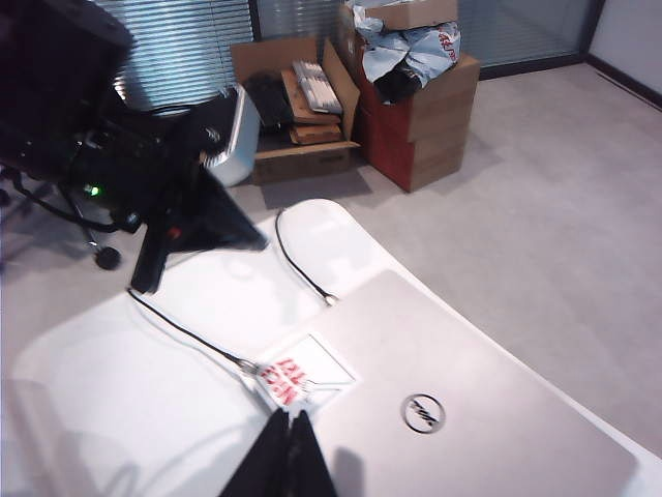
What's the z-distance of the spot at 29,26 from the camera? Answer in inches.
10

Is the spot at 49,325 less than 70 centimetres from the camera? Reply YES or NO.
NO

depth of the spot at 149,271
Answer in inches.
13

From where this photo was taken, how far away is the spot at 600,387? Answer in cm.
124

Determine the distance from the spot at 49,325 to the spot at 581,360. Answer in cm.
151

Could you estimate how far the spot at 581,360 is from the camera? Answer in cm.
130

